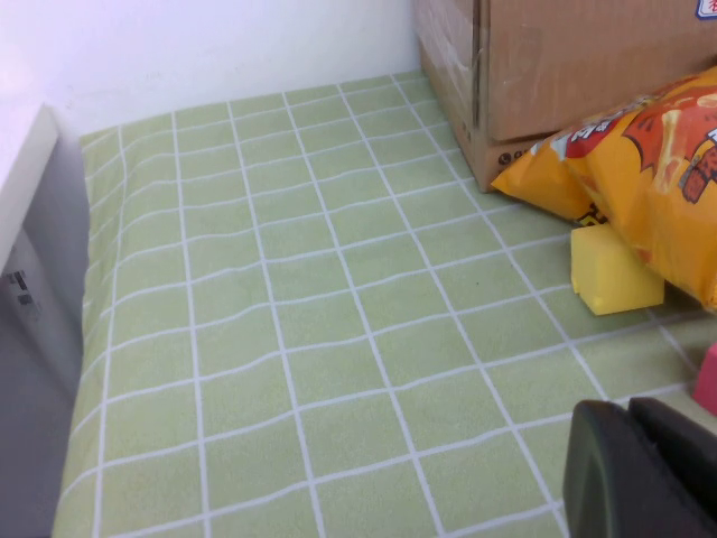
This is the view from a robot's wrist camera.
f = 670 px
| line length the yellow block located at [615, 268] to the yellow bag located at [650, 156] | 2.6 inches |
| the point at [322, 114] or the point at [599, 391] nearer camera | the point at [599, 391] |
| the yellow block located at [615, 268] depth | 13.7 inches |
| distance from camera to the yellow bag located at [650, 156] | 12.0 inches |
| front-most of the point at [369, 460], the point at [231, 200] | the point at [369, 460] |
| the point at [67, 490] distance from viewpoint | 13.3 inches |
